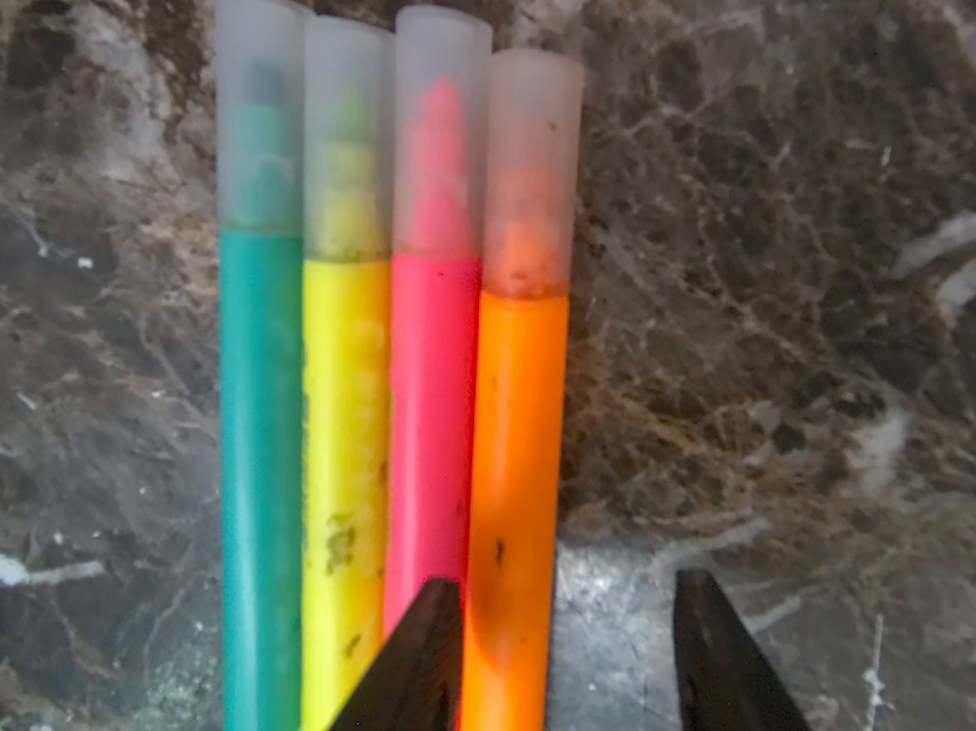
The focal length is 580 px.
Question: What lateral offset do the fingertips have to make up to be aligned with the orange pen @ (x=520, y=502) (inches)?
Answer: 0.3 inches to the left, approximately.

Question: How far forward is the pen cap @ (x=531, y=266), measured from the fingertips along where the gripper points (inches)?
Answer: That'd be 0.8 inches.

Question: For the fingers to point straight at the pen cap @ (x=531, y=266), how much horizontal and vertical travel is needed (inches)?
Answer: 0.2 inches to the left and 1.9 inches up, roughly.

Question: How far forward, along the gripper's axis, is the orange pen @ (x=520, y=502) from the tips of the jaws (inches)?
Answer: 0.3 inches from the fingertips.

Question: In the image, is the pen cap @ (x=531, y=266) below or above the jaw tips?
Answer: The pen cap @ (x=531, y=266) appears above the jaw tips in the image.

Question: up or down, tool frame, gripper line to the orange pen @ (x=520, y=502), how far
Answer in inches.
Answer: Should be 0.5 inches up.

